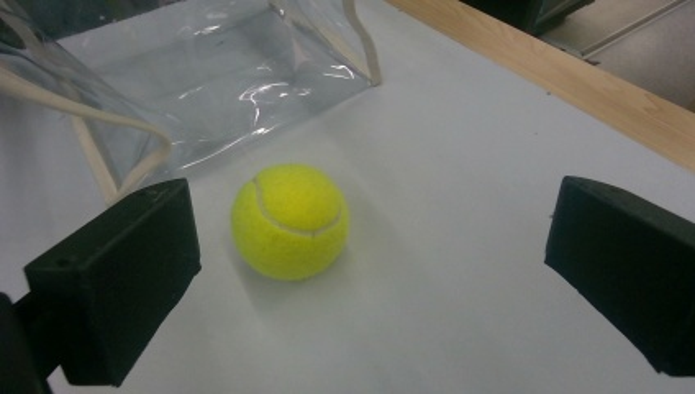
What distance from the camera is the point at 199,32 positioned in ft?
1.33

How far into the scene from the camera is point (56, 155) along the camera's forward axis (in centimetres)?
30.0

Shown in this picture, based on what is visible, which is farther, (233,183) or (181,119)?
(181,119)

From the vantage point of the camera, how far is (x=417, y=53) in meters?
0.36

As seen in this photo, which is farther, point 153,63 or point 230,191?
point 153,63

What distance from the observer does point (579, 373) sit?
7.15 inches

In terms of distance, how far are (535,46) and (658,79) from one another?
1.38m

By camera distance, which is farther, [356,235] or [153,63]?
[153,63]

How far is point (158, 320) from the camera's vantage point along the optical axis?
73 millimetres

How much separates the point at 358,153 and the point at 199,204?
0.410 feet

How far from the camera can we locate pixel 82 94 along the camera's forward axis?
0.34 metres

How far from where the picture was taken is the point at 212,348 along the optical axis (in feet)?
0.65

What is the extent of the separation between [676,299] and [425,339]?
14.7 centimetres

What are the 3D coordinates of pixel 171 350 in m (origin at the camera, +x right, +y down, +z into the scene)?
(-0.099, 0.086, 0.199)

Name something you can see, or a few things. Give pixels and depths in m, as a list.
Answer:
- bag (205, 81): 0.349 m
- ball (290, 220): 0.178 m

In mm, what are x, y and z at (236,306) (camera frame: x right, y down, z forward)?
(-66, 65, 213)

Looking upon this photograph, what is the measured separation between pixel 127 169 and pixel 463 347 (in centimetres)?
27.5

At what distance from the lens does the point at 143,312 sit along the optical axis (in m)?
0.07
